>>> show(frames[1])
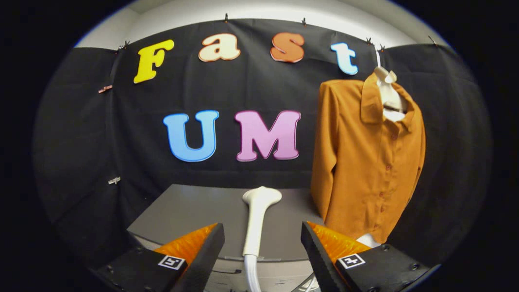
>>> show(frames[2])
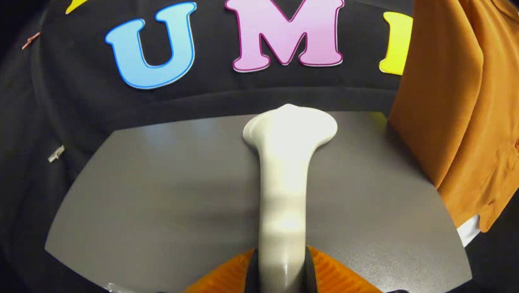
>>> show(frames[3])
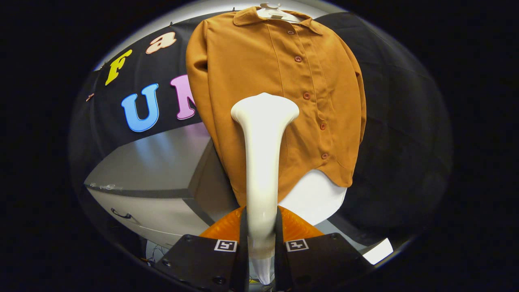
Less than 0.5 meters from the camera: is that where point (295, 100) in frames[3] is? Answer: yep
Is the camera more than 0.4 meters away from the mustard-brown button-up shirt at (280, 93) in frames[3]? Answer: nope
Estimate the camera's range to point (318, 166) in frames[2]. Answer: 0.238 meters
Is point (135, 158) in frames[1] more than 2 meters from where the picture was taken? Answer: nope
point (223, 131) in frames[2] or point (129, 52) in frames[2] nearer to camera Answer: point (223, 131) in frames[2]
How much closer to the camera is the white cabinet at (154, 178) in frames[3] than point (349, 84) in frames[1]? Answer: 0.210 meters
